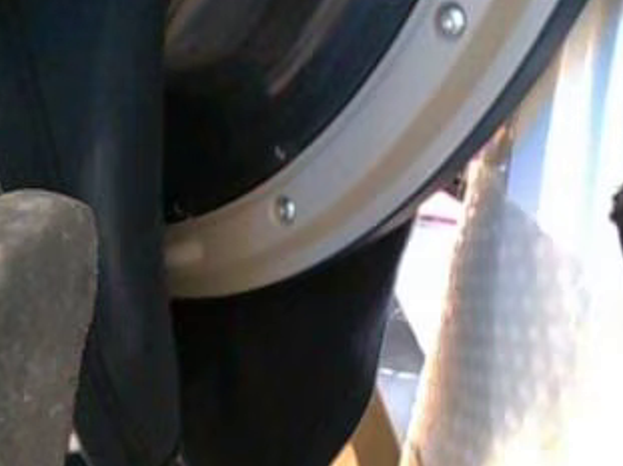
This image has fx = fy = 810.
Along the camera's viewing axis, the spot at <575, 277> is 22.3 centimeters out.
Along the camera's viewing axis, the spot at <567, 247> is 22.5 centimeters out.
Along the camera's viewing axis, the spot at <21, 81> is 22.7 centimeters out.
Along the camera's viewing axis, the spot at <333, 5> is 25.1 centimeters out.
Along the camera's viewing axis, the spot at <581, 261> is 22.1 centimeters out.
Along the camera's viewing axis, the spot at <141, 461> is 30.0 centimeters out.
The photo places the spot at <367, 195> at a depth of 26.6 centimeters.
